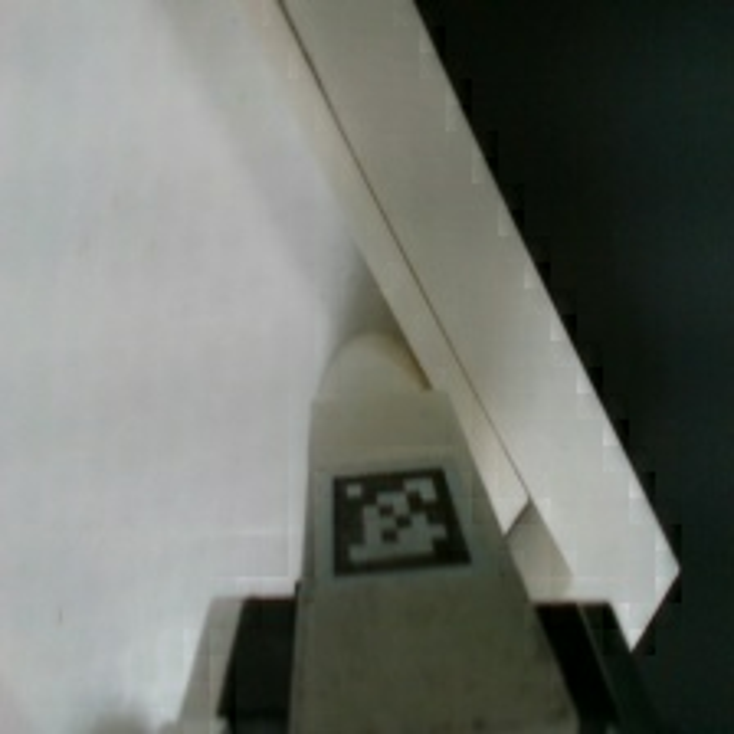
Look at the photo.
Please determine how far apart the surface at (x=352, y=375) and the surface at (x=371, y=247) are.
Answer: 2.8cm
What's the z-distance of the surface at (x=217, y=129) from the camera?
Answer: 13.2cm
Compare the surface at (x=371, y=247) with the surface at (x=352, y=375): which one is closer to the camera?
Answer: The surface at (x=371, y=247)
So how far is the surface at (x=522, y=122) from the surface at (x=116, y=263)?
Answer: 10.8cm
